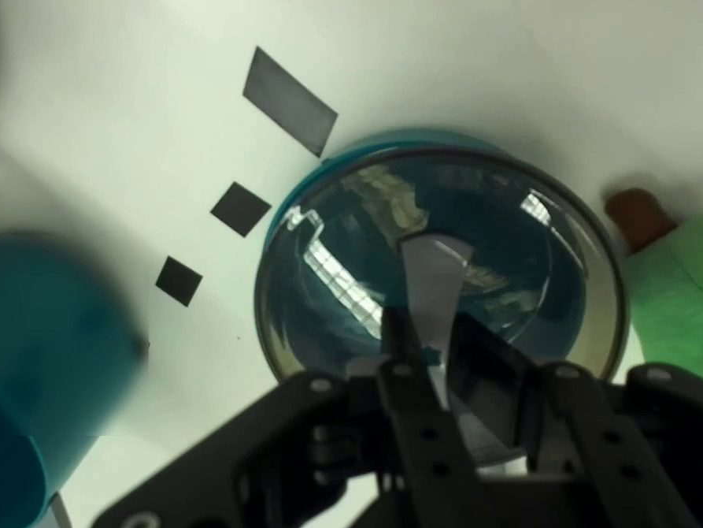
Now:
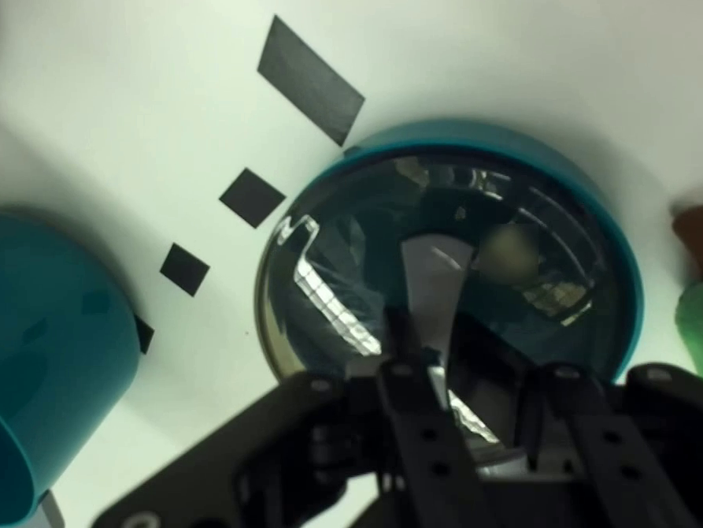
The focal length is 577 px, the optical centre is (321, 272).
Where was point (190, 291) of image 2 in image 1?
[184, 302]
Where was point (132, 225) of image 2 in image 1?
[129, 242]
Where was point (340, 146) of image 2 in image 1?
[318, 158]
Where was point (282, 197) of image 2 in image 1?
[268, 206]
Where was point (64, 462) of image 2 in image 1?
[71, 467]
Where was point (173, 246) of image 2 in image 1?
[168, 259]
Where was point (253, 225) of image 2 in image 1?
[242, 235]
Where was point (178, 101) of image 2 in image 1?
[171, 124]
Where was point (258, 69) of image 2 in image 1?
[243, 93]
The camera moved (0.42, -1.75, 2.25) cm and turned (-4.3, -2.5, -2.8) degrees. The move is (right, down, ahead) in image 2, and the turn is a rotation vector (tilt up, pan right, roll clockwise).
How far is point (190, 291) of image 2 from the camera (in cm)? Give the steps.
Same point in image 1: (184, 302)
Lens distortion: small
With the camera's turn undone = (184, 302) rotated by (4.3, 2.5, 2.8) degrees = (210, 253)
Parallax in y = 253 - 291 = -38 px
Pixels from centre = 253 - 272 = -19 px
Depth = (focal length · move down - pixels from centre · move ahead) / parallax = (577 · (-1.75) - (-19) · 2.25) / (-38) = (-1009.75 - (-42.75)) / (-38) = -967 / (-38) = 25.4 cm
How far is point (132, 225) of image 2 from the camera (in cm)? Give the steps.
Same point in image 1: (129, 242)
Lens distortion: small
With the camera's turn undone = (129, 242) rotated by (4.3, 2.5, 2.8) degrees = (158, 190)
Parallax in y = 190 - 225 = -35 px
Pixels from centre = 190 - 272 = -82 px
Depth = (focal length · move down - pixels from centre · move ahead) / parallax = (577 · (-1.75) - (-82) · 2.25) / (-35) = (-1009.75 - (-184.5)) / (-35) = -825.25 / (-35) = 23.6 cm
